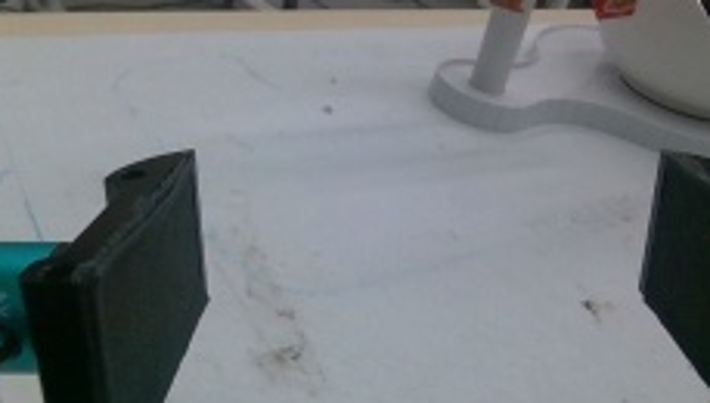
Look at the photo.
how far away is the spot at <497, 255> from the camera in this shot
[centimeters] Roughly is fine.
26 cm

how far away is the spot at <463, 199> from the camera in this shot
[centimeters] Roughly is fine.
29 cm

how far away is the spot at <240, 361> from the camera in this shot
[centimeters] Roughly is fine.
20 cm

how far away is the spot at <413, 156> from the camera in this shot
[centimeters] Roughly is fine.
31 cm

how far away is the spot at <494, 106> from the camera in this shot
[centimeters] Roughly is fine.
35 cm

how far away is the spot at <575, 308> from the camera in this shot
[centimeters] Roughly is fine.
25 cm

